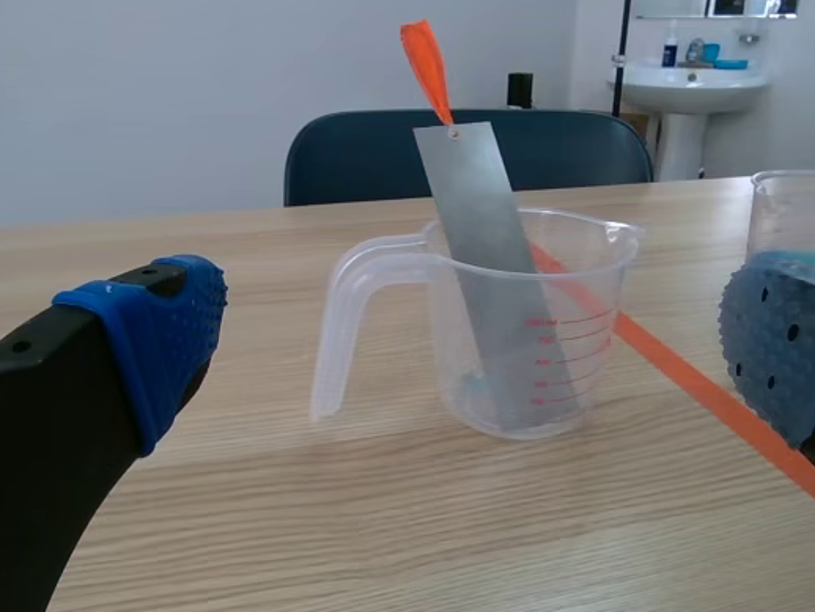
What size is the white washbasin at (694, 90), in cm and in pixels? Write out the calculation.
Actual size: about 46.3 cm
Edges: (623, 86), (756, 94)
Apparent size = sqrt((756 - 623)^2 + (94 - 86)^2) = 133 px
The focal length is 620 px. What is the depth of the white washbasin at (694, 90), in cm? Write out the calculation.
Depth = focal length * actual size / apparent size = 620 * 46.3 / 133 = 215.8 cm
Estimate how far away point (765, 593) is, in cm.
20.4
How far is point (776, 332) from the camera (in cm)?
9.6
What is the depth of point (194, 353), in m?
0.10
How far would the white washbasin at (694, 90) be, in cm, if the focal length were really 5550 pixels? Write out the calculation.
Depth = focal length * actual size / apparent size = 5550 * 46.3 / 133 = 1932.1 cm
